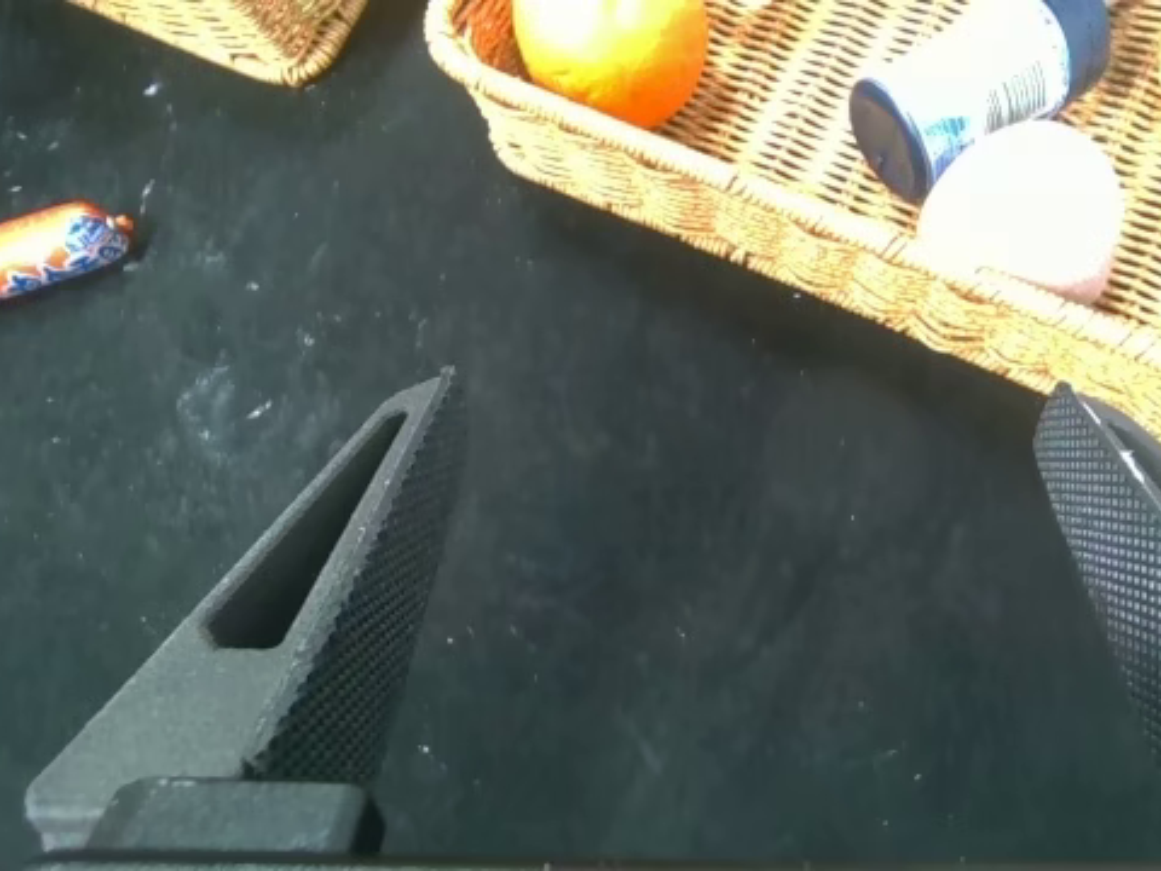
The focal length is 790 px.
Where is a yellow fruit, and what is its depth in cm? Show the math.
Location: (610, 49)
Edges: (526, 64), (702, 64)
Size in pixels = 702 - 526 = 176 px
Real size ≈ 6.5 cm
Distance from the camera = focal length · real size / size in pixels = 790 · 6.5 / 176 = 29.2 cm
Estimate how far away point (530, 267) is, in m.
0.330
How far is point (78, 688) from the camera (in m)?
0.314
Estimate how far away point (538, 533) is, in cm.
30.5
